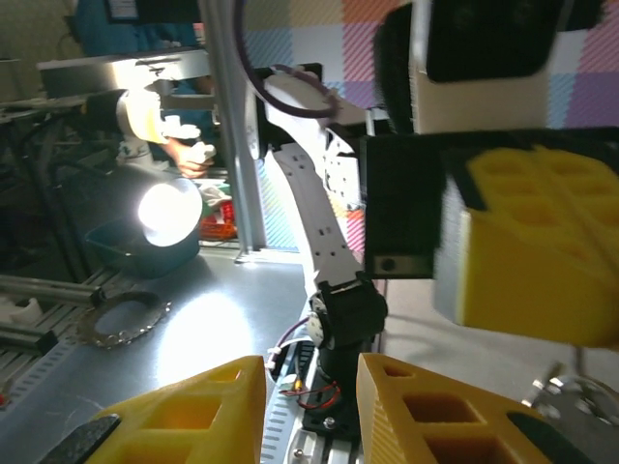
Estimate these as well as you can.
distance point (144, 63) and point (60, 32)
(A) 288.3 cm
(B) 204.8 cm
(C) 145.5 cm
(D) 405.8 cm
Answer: A
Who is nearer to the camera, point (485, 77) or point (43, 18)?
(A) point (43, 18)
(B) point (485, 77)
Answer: B
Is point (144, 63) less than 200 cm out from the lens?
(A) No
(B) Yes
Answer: B
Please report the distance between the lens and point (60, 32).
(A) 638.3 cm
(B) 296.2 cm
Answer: B
